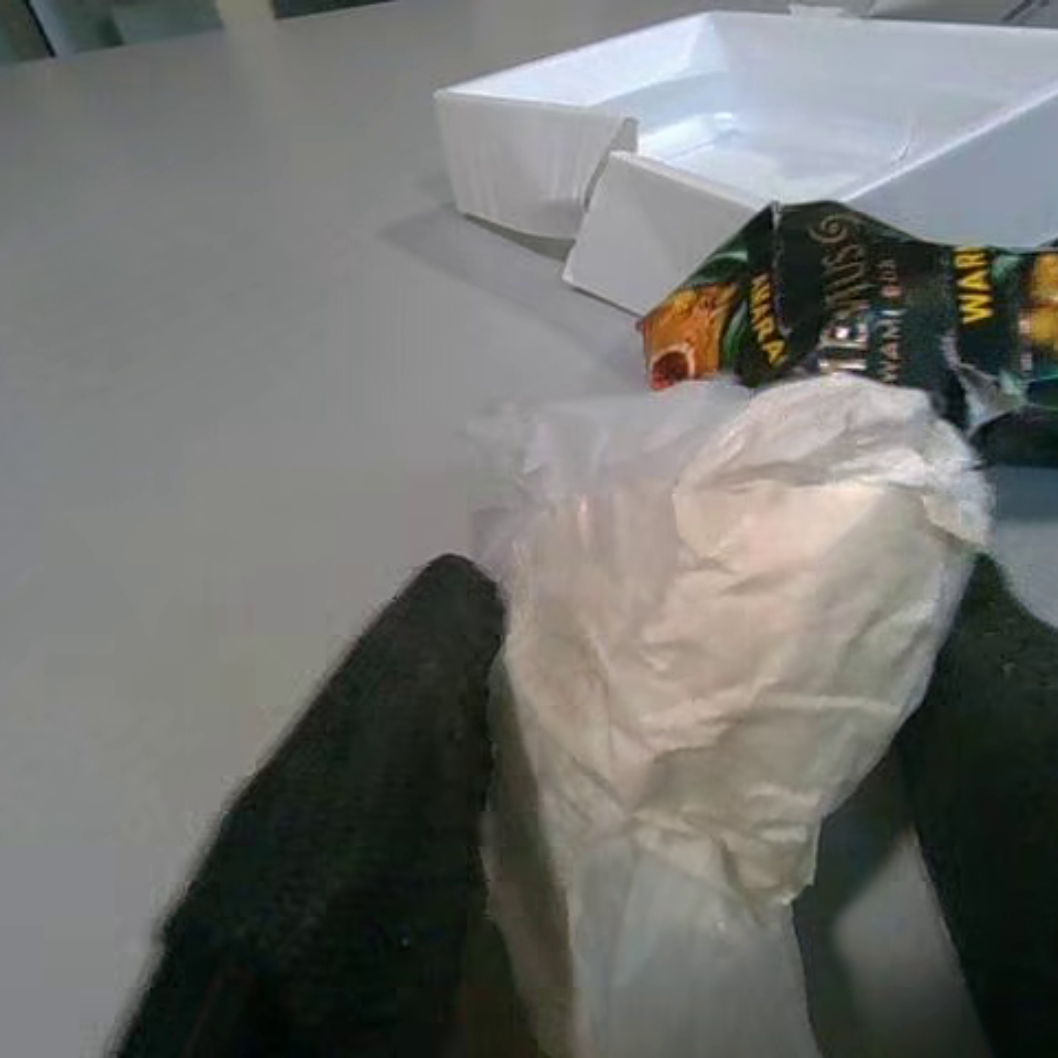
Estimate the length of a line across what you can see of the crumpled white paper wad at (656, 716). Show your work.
Physical size ≈ 3.8 cm
Endpoints: (491, 718), (908, 715)
Size in the image = √((908 − 491)² + (718 − 715)²) = 417 px
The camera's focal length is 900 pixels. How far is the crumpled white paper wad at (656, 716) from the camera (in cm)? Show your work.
Depth = focal length × physical size / size in the image = 900 × 3.8 / 417 = 8.2 cm
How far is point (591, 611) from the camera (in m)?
0.081
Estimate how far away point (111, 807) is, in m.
0.117
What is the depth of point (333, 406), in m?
0.193
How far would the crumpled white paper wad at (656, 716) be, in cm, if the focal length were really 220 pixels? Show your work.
Depth = focal length × physical size / size in the image = 220 × 3.8 / 417 = 2.0 cm
